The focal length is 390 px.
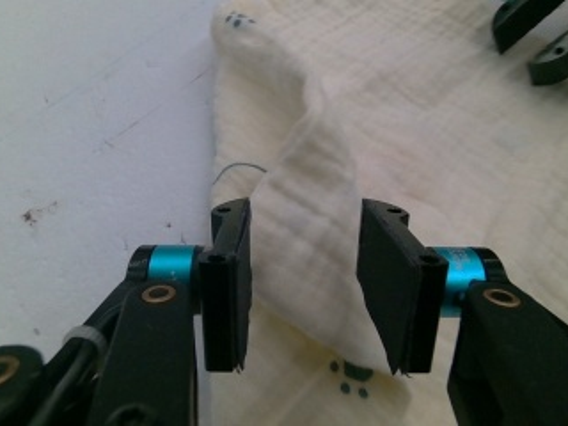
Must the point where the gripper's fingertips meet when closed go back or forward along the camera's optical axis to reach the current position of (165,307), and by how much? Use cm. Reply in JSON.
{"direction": "back", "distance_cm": 4.9}

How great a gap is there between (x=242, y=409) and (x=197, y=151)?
98 mm

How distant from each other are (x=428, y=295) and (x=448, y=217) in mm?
92

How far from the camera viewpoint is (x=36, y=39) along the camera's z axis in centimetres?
18.1

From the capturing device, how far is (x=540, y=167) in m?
0.170

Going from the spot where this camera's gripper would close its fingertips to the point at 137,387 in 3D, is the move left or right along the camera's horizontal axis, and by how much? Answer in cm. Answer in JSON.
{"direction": "left", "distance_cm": 2.4}

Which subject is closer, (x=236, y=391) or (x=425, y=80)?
(x=236, y=391)

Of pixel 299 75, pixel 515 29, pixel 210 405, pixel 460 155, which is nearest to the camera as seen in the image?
pixel 210 405

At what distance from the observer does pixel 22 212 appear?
0.461 feet

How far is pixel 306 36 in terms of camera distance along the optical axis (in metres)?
0.196

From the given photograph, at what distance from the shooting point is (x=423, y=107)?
18.1 cm

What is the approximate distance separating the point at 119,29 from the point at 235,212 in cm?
15.1

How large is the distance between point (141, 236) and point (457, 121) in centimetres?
14.6

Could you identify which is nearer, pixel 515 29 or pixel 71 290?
pixel 71 290

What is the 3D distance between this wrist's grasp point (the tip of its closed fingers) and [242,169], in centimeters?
4.5

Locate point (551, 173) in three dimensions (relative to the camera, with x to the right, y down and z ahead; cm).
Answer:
(11.5, -1.7, 17.0)

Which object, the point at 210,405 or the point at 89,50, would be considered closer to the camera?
the point at 210,405

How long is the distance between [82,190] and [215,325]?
0.103 metres

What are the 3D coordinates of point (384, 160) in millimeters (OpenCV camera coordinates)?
(42, -22, 165)

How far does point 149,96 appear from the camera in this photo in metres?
0.171

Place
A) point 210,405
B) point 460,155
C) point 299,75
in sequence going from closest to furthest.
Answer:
point 210,405, point 299,75, point 460,155

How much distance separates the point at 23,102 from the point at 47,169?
40mm

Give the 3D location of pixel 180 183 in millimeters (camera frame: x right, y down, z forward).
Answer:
(-41, -12, 152)

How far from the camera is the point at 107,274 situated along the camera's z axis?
0.436 feet

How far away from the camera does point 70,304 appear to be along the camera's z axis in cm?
12.7

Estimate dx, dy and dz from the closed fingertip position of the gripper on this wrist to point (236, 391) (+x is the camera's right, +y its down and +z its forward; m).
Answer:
(-0.020, 0.049, 0.006)

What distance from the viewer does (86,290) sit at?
130mm
